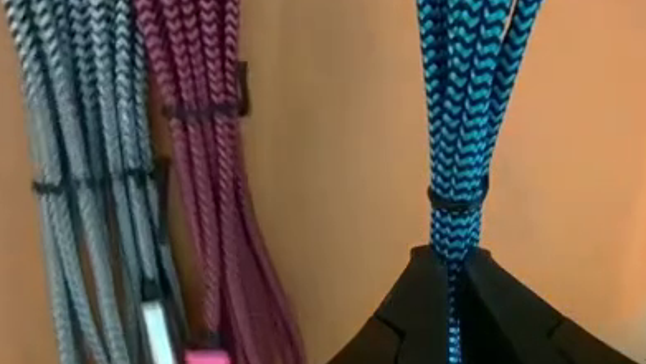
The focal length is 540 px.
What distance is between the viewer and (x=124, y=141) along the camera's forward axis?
5.09 inches

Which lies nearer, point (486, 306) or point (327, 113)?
point (486, 306)

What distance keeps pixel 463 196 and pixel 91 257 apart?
0.092 m

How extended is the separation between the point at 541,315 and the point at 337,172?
3.48 inches

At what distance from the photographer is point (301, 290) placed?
0.160 meters

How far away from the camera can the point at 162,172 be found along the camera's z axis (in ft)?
0.452

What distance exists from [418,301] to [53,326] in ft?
0.344

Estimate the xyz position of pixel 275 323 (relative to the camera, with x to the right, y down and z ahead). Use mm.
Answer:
(-13, 39, 153)

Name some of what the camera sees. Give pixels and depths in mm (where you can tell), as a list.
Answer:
- pink cable [204, 134]
- grey hank [81, 154]: 128 mm
- blue cable [463, 68]

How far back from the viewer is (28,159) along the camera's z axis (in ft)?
0.431

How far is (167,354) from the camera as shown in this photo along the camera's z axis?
0.142 meters

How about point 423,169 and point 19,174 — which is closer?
point 19,174

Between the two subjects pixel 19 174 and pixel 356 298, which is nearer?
pixel 19 174

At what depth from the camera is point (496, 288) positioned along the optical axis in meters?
0.082

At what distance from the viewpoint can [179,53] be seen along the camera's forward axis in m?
0.124

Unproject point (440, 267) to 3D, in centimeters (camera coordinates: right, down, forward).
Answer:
(2.1, 1.5, 9.3)

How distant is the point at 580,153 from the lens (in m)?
0.177

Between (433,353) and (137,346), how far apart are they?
0.101 m
